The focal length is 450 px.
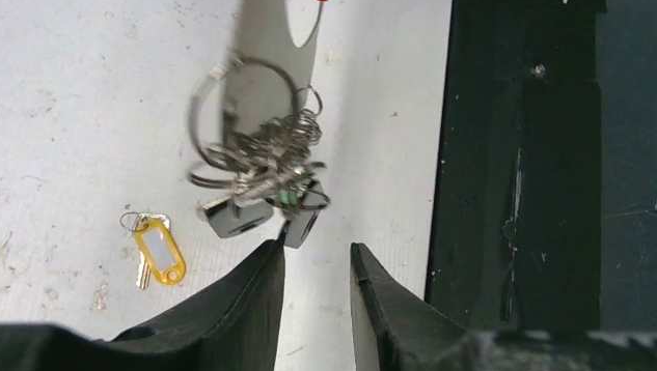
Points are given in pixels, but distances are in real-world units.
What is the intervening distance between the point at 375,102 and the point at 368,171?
5.8 centimetres

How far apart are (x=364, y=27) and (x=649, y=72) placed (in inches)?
9.88

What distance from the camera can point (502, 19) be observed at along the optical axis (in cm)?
38.6

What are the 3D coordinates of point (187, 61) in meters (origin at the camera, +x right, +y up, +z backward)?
(-0.110, 0.097, -0.353)

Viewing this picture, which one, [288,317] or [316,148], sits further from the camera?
[316,148]

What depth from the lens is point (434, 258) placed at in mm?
332

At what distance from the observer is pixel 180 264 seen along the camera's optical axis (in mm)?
314

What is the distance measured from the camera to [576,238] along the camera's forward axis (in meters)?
0.345

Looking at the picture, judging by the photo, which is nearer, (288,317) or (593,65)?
(288,317)

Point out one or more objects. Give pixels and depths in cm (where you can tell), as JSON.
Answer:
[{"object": "black base plate", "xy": [517, 152], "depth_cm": 35.8}, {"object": "yellow tag", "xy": [154, 253], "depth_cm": 31.3}, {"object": "grey strip", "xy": [262, 38]}]

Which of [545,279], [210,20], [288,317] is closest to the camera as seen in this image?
[288,317]

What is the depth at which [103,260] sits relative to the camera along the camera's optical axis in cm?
31.2

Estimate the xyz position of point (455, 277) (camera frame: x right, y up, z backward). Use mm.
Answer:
(94, -68, -330)

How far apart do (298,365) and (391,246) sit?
107 millimetres

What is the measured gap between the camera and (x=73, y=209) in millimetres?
319

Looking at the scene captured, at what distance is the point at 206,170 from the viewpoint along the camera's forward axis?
0.335 meters

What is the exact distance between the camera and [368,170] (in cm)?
34.5

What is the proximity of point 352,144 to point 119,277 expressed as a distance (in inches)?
7.61
